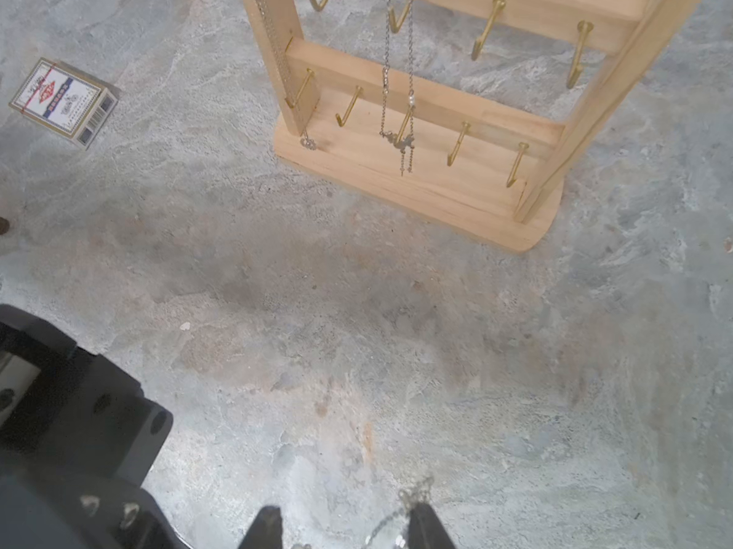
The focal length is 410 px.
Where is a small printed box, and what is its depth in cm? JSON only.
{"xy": [63, 98], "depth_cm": 42.1}
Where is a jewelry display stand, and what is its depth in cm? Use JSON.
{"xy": [494, 160], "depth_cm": 35.7}
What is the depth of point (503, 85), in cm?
38.6
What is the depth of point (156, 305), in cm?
37.7
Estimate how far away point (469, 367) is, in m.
0.333
